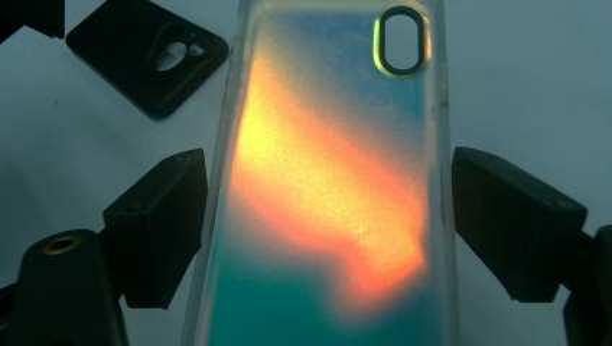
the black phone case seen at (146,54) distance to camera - 244 millimeters
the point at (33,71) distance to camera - 292 millimeters
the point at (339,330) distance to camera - 77 millimeters
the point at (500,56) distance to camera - 178 millimeters
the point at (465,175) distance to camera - 88 millimeters
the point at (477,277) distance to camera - 133 millimeters
